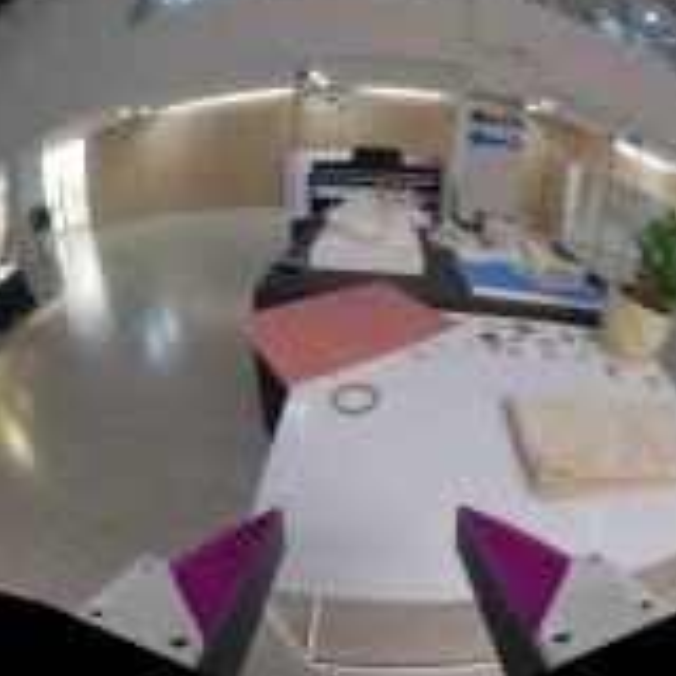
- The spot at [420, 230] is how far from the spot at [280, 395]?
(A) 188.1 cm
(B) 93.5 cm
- B
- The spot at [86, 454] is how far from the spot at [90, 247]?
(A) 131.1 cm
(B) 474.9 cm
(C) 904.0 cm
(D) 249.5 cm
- B
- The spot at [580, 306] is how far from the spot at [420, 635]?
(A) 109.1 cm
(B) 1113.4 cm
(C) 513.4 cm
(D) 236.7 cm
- A
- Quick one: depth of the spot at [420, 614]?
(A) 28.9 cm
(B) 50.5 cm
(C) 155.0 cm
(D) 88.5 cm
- D
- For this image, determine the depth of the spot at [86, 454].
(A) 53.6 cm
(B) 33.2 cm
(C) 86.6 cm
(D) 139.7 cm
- D
